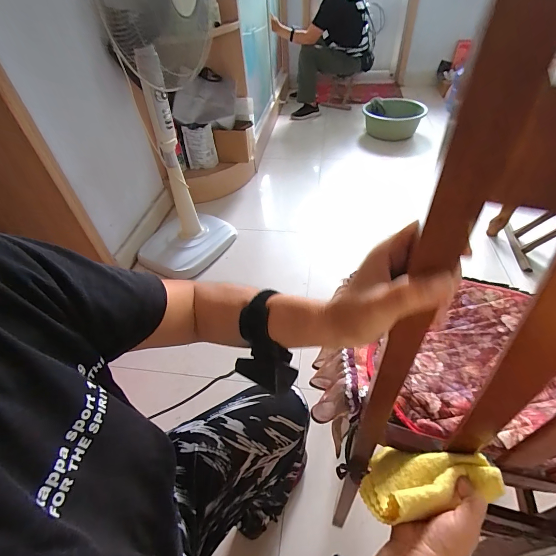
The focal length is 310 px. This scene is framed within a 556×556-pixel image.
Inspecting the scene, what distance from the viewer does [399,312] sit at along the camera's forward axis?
0.211 metres

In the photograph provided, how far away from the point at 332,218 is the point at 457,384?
1.853 m

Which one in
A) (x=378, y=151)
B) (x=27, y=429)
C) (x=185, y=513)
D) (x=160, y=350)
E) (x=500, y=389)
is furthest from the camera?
(x=378, y=151)

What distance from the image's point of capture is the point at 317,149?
2130mm

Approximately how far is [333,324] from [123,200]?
4.307 ft

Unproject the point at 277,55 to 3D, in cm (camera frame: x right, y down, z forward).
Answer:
(-0.5, -150.3, 211.5)

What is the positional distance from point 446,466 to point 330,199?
2.026 meters

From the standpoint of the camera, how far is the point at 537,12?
101mm

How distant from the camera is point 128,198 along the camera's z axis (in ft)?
4.361

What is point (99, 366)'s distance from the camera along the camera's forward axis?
0.274 meters

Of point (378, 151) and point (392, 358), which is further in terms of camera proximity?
point (378, 151)

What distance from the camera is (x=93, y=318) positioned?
0.255 m

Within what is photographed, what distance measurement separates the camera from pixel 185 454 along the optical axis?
19.09 inches

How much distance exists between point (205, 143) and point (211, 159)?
0.096 meters

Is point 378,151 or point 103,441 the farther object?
point 378,151

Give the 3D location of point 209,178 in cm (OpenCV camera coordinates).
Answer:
(-34.3, -50.0, 158.1)

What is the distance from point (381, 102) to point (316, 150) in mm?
507

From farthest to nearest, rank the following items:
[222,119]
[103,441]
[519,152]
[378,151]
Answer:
1. [378,151]
2. [222,119]
3. [103,441]
4. [519,152]

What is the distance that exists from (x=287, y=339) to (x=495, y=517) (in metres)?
0.476

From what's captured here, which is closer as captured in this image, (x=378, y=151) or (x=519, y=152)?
(x=519, y=152)

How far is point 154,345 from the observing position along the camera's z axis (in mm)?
364

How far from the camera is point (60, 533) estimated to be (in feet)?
0.608

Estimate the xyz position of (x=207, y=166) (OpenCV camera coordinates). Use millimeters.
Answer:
(-366, -582, 1636)
